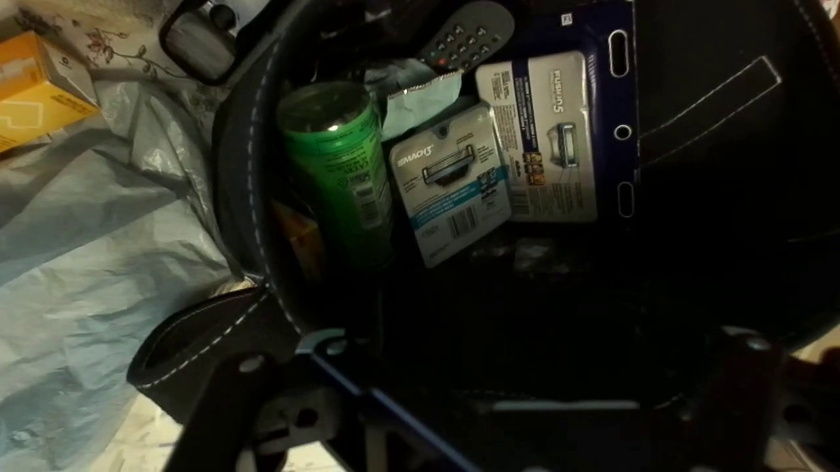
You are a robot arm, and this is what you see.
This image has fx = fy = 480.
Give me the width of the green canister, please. around 6.6 centimetres
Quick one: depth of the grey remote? around 35.5 centimetres
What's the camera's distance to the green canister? around 33.8 centimetres
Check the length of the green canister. around 15.4 centimetres
